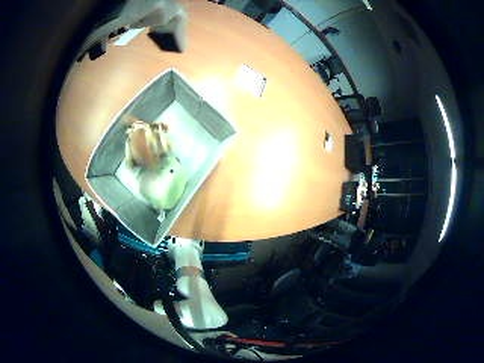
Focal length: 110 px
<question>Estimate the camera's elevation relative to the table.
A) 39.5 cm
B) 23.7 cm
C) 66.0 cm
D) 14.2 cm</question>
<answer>A)</answer>
